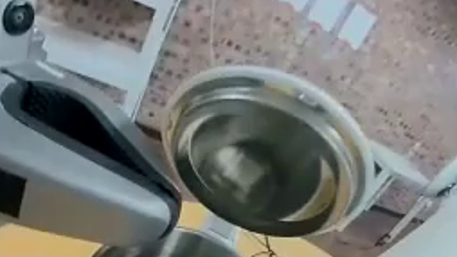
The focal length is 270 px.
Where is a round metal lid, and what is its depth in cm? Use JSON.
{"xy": [267, 150], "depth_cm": 15.2}
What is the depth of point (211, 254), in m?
0.22
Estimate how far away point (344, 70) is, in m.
2.18
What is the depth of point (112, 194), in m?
0.10
